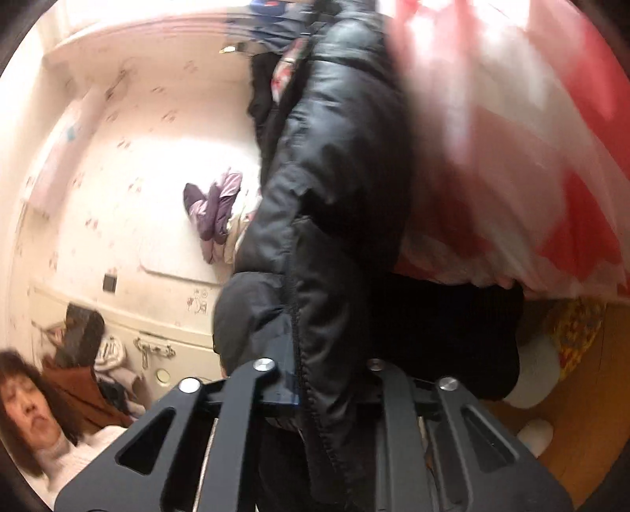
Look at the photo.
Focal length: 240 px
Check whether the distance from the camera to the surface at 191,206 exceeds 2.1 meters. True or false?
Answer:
False
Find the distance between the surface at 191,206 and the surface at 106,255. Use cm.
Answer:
61.8 centimeters
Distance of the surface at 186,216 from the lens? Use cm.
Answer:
111.6 centimeters
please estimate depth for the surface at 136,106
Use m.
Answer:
1.135 meters
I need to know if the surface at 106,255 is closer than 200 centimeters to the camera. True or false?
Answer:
True
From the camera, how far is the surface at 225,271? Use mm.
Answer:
1105 millimeters
